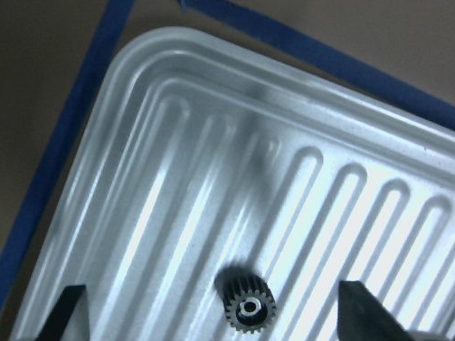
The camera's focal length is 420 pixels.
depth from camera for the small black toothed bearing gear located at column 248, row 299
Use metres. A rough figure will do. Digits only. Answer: 0.18
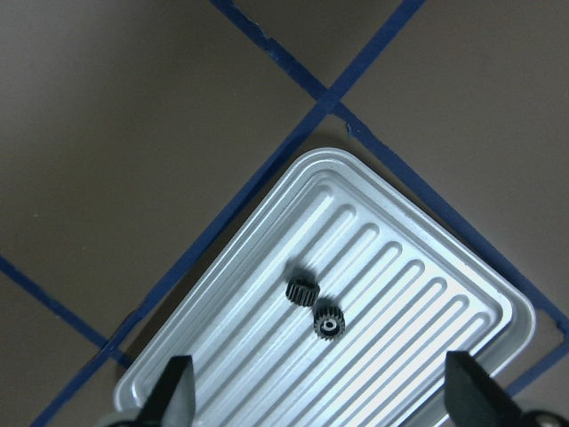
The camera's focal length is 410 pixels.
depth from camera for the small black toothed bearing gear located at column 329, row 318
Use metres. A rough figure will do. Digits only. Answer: 0.28
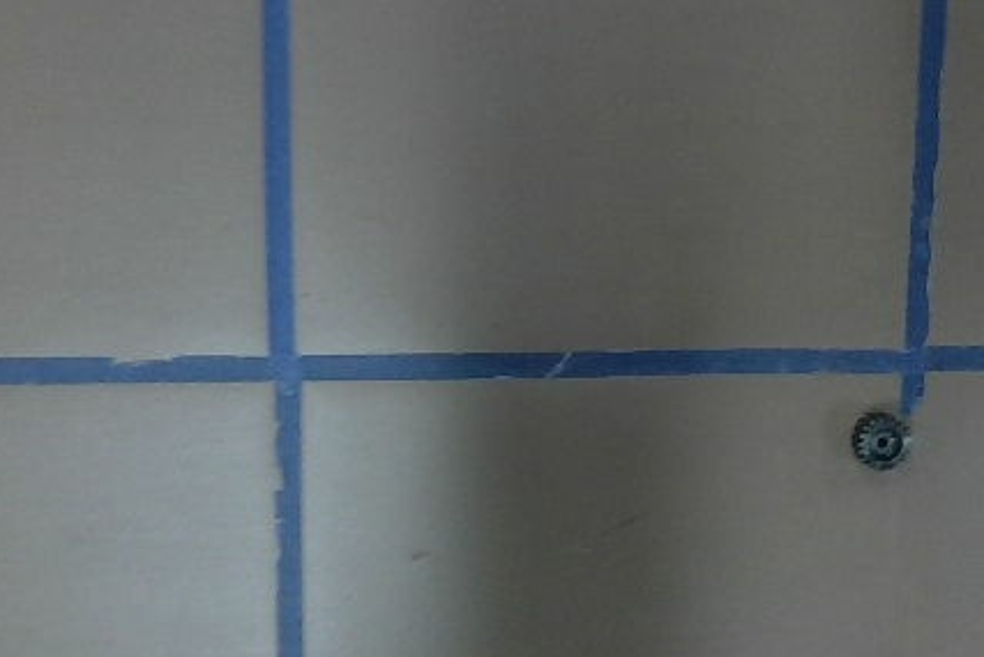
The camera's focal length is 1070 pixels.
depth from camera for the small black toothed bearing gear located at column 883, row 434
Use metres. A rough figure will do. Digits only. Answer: 0.42
